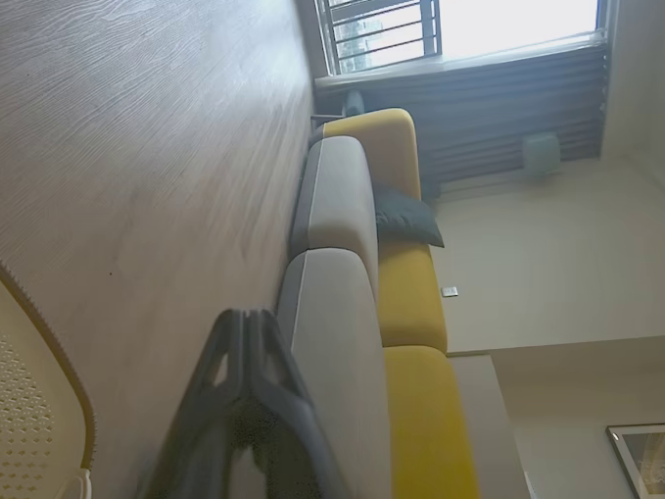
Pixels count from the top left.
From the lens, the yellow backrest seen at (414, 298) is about 2.53 m away.
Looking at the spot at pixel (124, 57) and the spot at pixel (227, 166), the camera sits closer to the spot at pixel (124, 57).
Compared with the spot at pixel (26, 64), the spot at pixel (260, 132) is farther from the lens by 1.31 m.
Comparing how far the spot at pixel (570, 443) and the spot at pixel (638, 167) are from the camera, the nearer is the spot at pixel (570, 443).
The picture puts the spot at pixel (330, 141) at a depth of 2.98 m.
